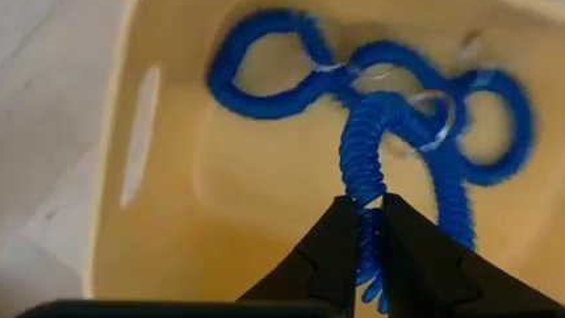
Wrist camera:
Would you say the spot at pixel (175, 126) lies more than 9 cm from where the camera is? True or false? True
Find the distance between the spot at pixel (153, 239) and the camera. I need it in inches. 6.7 in
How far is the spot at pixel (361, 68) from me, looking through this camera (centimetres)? 18.0 cm
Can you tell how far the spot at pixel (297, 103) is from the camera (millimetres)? 184 mm
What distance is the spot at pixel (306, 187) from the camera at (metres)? 0.206 m
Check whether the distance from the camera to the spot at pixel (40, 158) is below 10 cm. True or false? False
